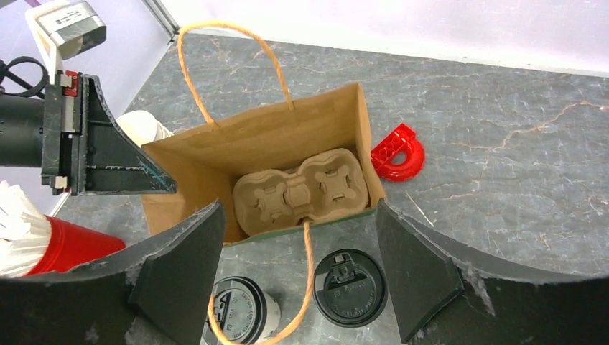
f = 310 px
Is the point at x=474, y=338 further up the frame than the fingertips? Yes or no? no
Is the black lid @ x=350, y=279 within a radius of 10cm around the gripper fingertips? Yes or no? no
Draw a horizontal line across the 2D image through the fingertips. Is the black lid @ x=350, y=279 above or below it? below
